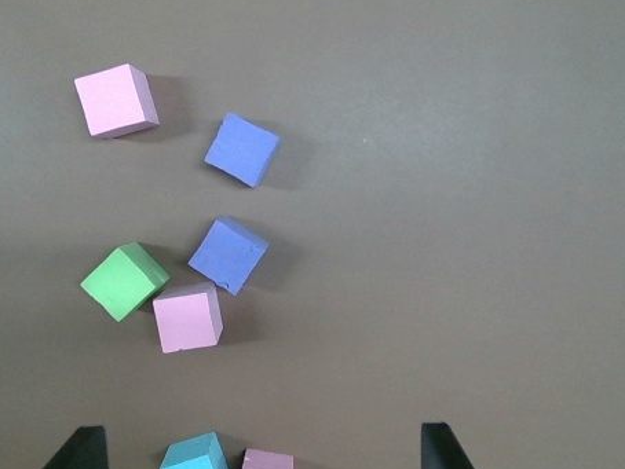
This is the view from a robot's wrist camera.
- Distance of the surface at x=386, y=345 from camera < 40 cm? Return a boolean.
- false
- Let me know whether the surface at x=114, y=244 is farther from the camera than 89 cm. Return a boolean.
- false
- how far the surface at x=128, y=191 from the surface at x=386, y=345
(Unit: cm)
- around 35.4 cm
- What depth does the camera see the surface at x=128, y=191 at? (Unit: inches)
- around 24.3 in
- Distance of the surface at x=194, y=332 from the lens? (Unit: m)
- around 0.571 m
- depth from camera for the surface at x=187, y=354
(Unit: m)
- around 0.639 m
